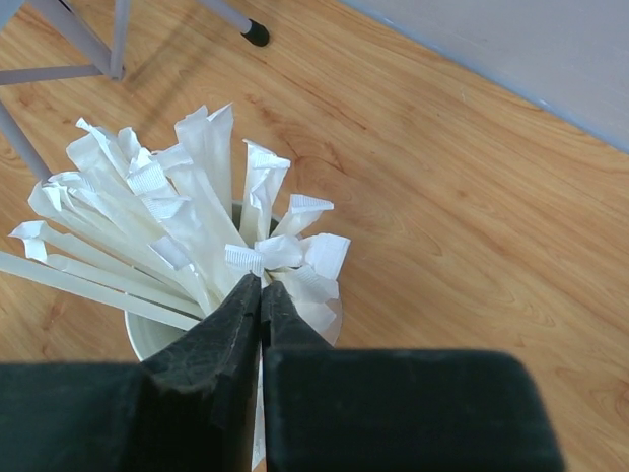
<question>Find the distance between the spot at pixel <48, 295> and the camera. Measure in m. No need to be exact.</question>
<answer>0.41 metres.</answer>
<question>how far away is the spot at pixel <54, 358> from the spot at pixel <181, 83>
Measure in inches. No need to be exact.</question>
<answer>12 inches.</answer>
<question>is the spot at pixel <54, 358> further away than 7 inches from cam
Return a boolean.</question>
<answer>True</answer>
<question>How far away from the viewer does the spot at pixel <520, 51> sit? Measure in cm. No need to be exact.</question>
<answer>34 centimetres.</answer>
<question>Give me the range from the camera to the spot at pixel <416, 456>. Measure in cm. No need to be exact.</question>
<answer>3 centimetres.</answer>
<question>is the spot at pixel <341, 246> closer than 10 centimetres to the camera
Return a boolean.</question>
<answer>False</answer>
